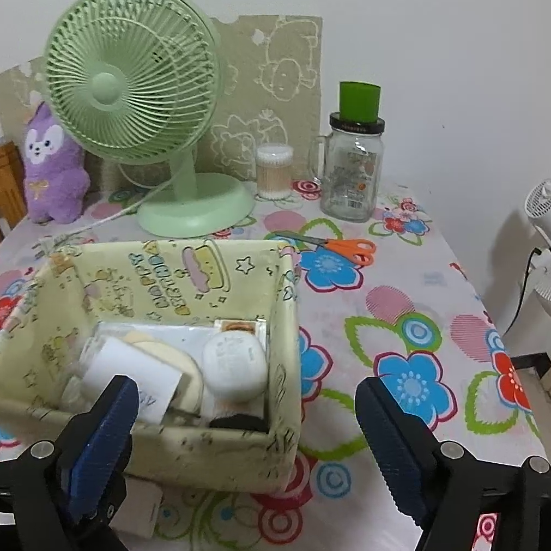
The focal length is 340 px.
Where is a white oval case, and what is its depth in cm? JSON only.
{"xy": [235, 364], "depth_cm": 22.3}
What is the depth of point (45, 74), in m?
0.28
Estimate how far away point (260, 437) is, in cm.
13.6
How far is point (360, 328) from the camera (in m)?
0.30
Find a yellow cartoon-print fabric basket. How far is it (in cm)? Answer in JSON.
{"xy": [151, 279], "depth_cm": 26.6}
